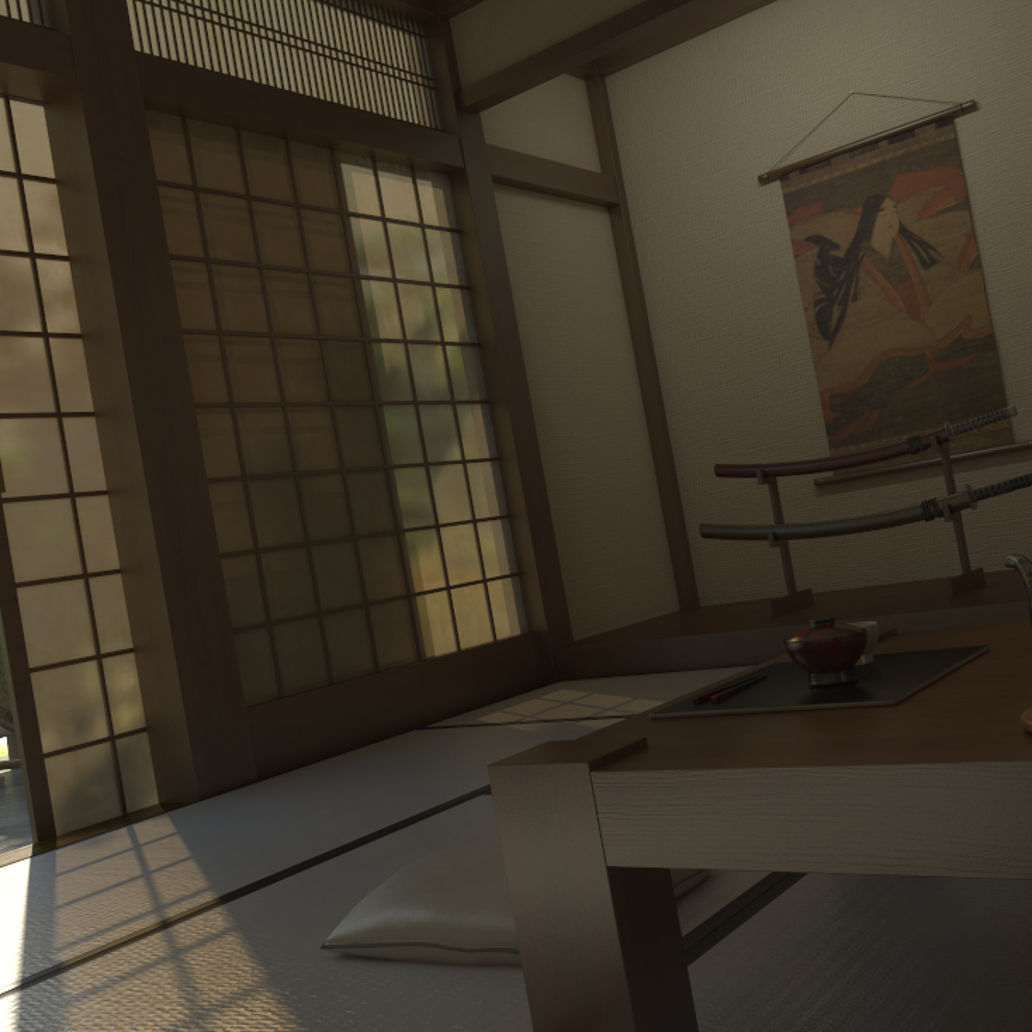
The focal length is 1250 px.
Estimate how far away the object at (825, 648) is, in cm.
157.3
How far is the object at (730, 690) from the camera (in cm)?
167.2
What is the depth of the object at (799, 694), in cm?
162.6
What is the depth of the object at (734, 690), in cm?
166.0
